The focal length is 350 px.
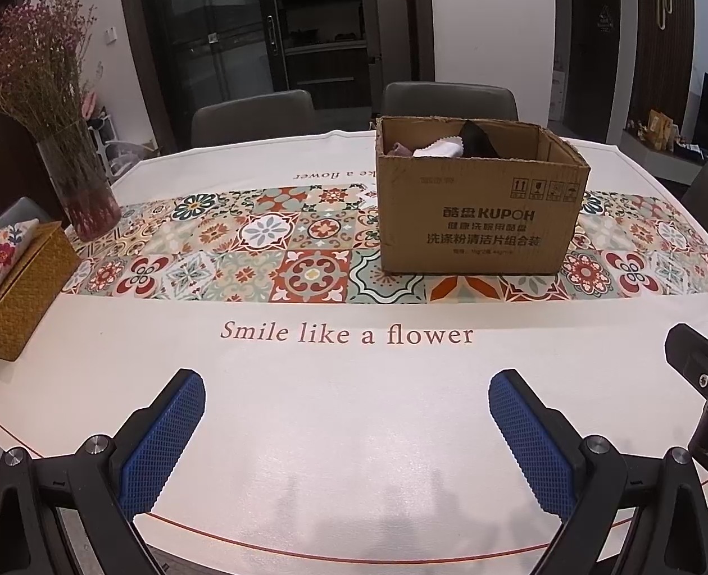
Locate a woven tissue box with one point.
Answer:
(22, 286)

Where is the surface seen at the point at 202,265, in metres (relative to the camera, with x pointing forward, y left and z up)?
(0.475, 0.223, 0.031)

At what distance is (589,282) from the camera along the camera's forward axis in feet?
1.26

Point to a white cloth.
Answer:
(438,149)

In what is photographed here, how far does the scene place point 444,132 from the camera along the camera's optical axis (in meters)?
0.42

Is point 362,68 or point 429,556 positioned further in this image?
point 362,68

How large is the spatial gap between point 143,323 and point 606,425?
1.807 feet

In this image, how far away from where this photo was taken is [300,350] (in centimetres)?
35.6

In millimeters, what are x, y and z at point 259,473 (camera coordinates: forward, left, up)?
(260, 80, -162)

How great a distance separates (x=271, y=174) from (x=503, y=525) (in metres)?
0.69

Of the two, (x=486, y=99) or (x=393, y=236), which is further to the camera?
(x=486, y=99)

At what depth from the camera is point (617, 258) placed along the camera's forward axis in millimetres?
411

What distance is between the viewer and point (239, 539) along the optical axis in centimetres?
21.5

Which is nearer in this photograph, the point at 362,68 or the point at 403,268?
the point at 403,268

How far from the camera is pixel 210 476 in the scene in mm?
257

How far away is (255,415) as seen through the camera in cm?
30.2

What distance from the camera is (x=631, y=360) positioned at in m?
0.29

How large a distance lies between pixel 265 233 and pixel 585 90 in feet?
11.91

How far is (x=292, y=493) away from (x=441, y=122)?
1.506ft

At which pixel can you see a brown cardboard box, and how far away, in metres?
(480, 213), 0.346 metres
